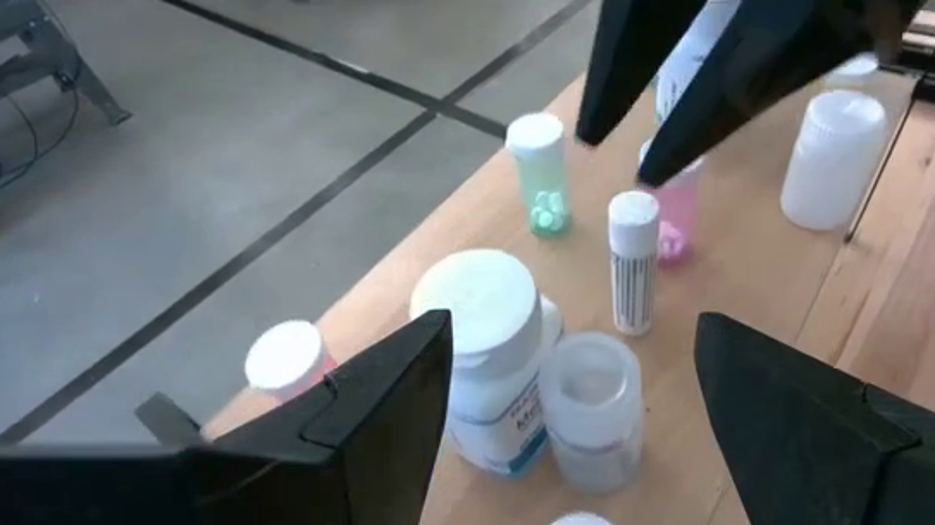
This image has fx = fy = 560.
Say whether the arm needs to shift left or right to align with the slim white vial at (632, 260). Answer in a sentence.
The lateral correction needed for the slim white vial at (632, 260) is to the right.
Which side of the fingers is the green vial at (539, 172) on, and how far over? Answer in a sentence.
The arm's lateral step to align the jaws with the green vial at (539, 172) is 8 millimetres left.
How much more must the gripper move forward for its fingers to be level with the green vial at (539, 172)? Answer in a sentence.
The axial distance from the jaws to the green vial at (539, 172) is 166 millimetres.
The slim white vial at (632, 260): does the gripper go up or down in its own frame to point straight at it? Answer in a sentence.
In gripper coordinates, pointing straight at the slim white vial at (632, 260) requires the gripper to move down.
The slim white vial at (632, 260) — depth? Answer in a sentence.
The camera is separated from the slim white vial at (632, 260) by 209 millimetres.
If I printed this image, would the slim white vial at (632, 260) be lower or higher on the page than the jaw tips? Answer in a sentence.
The slim white vial at (632, 260) is higher in the image.
